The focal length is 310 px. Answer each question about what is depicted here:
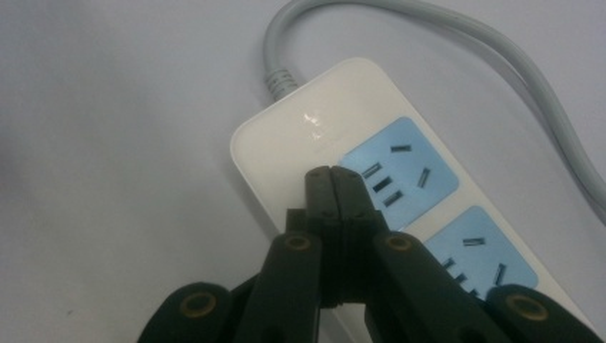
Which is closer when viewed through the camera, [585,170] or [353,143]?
[353,143]

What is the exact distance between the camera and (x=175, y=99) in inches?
6.03

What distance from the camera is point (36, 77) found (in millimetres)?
154

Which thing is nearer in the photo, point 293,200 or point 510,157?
point 293,200

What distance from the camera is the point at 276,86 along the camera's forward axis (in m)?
0.135

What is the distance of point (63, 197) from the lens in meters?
0.142

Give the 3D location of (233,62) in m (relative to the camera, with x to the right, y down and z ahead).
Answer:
(-0.035, -0.056, 0.158)

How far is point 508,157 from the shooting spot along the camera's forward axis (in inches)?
5.90

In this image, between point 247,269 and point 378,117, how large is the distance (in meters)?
0.085

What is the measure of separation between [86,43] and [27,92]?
37 millimetres

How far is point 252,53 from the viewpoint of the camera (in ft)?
0.524

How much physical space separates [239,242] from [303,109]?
0.214 feet

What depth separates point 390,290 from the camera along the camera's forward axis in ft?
0.202

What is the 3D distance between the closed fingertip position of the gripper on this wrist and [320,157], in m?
0.013

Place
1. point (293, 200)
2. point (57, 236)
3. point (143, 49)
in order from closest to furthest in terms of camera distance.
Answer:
point (293, 200) → point (57, 236) → point (143, 49)

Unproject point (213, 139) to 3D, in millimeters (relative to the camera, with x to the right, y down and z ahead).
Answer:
(-43, -15, 149)

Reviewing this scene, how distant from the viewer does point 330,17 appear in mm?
165

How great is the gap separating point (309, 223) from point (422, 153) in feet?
0.208

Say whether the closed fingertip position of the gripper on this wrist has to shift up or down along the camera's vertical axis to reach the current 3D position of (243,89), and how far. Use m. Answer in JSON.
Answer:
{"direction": "up", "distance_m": 0.048}

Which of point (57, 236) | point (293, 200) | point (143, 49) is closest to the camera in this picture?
point (293, 200)

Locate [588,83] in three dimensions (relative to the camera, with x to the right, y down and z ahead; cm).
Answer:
(14.7, -4.5, 15.9)

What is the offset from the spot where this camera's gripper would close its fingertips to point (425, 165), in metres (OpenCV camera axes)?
(0.038, -0.009, 0.005)

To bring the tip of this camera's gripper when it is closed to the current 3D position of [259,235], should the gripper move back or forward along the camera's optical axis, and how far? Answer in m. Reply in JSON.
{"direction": "forward", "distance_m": 0.027}

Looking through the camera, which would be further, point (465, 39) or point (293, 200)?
point (465, 39)

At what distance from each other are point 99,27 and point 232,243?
0.133 metres

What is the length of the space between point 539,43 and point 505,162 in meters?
0.071

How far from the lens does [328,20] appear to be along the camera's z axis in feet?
0.540
